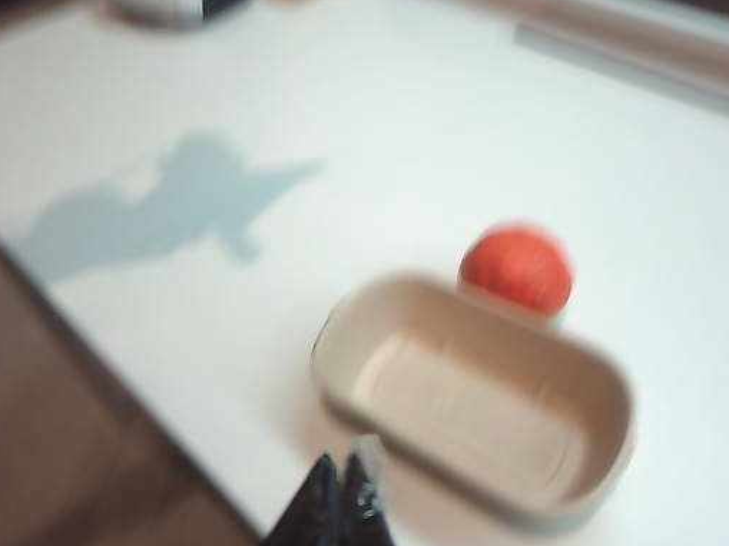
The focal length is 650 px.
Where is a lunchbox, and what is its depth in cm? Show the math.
Pixel: (476, 403)
Edges: (337, 306), (618, 479)
Size in pixels = sqrt((618 - 337)^2 + (479 - 306)^2) = 330 px
Actual size: about 19.1 cm
Distance = focal length * actual size / size in pixels = 650 * 19.1 / 330 = 37.6 cm
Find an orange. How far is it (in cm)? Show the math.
Pixel: (514, 268)
Edges: (475, 242), (570, 287)
Size in pixels = sqrt((570 - 475)^2 + (287 - 242)^2) = 105 px
Actual size: about 6.9 cm
Distance = focal length * actual size / size in pixels = 650 * 6.9 / 105 = 42.7 cm
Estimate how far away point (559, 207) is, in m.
0.556
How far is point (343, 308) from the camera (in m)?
0.421
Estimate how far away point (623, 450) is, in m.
0.340
